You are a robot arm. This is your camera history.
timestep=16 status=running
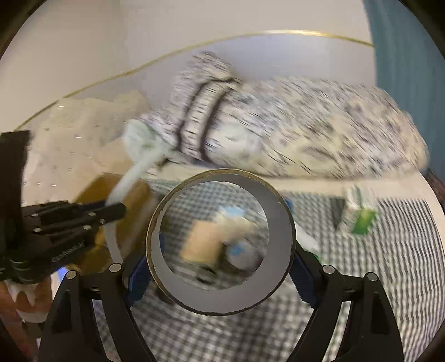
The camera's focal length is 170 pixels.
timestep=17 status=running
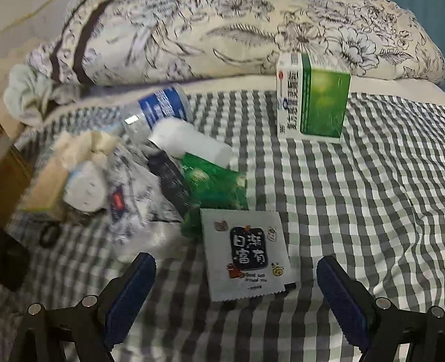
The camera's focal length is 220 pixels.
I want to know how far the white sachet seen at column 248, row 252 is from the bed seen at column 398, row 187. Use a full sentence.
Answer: The distance separating the white sachet seen at column 248, row 252 and the bed seen at column 398, row 187 is roughly 176 millimeters.
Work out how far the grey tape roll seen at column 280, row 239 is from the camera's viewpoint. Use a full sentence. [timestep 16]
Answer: The grey tape roll seen at column 280, row 239 appears at a camera distance of 103 millimeters.
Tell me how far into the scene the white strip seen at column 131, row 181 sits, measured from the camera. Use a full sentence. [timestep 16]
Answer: The white strip seen at column 131, row 181 has a depth from the camera of 181 millimeters.
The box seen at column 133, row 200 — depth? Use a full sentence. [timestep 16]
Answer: The box seen at column 133, row 200 lies at roughly 318 millimeters from the camera.
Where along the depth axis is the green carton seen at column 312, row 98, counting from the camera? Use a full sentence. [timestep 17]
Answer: The depth of the green carton seen at column 312, row 98 is 204 millimeters.
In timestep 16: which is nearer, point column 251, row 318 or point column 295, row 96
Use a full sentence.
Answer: Looking at point column 251, row 318 and point column 295, row 96, what sits nearer the lens is point column 251, row 318.
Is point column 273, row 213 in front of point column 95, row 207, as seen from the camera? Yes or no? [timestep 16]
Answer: Yes.
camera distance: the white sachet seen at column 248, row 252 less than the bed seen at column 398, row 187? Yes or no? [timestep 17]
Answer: Yes.
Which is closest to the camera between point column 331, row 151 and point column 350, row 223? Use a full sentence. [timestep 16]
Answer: Out of point column 331, row 151 and point column 350, row 223, closest to the camera is point column 350, row 223.
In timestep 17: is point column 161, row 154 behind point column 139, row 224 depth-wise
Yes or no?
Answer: Yes.
